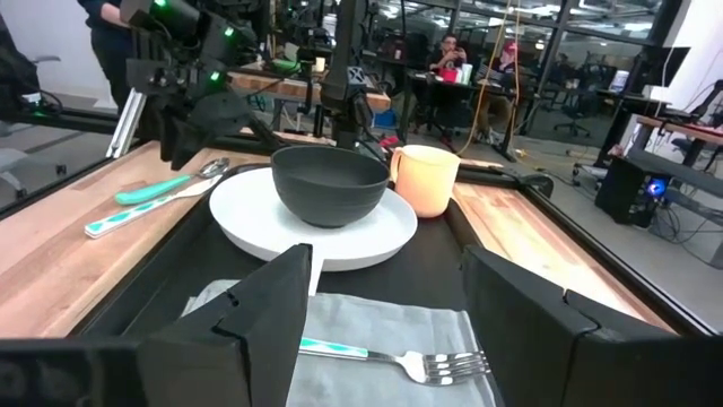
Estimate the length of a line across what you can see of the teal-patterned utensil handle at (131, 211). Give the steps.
Physical size ≈ 9.7 cm
Edge pixels: (87, 234), (159, 198)
Size in pixels = √((159 − 87)² + (234 − 198)²) = 80 px
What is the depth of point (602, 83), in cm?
389.4
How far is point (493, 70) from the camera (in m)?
3.710
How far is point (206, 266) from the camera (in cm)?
37.4
